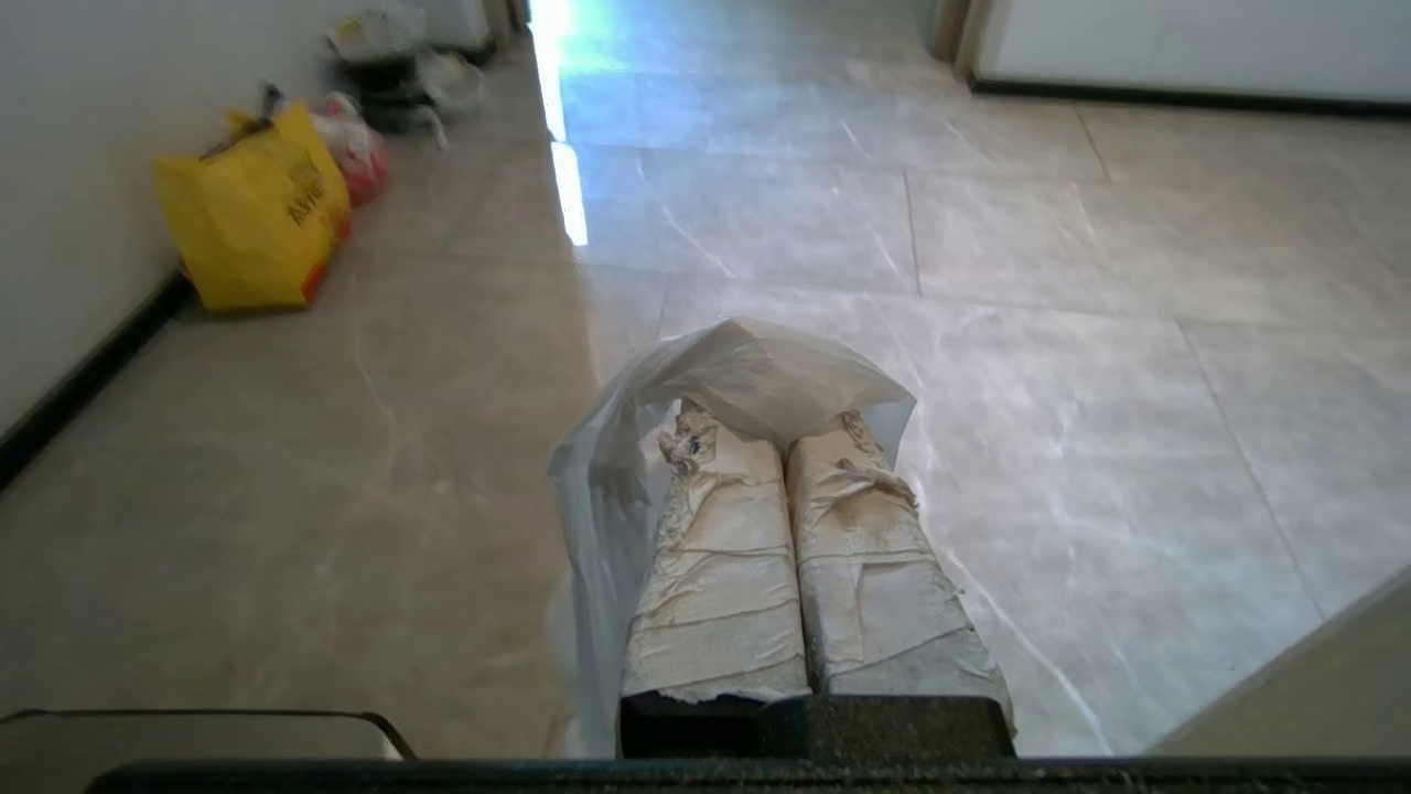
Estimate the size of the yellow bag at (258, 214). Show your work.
True size ≈ 27.5 cm
Endpoints: (178, 247), (343, 180)
Size in pixels = sqrt((343 - 178)^2 + (247 - 180)^2) = 178 px
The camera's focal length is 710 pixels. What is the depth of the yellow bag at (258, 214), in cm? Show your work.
Distance from the camera = focal length * true size / size in pixels = 710 * 27.5 / 178 = 109.7 cm
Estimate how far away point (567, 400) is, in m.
1.02
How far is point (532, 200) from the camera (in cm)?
136.8
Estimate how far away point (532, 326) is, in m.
1.12
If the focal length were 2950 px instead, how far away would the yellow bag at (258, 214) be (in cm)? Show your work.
Distance from the camera = focal length * true size / size in pixels = 2950 * 27.5 / 178 = 455.8 cm
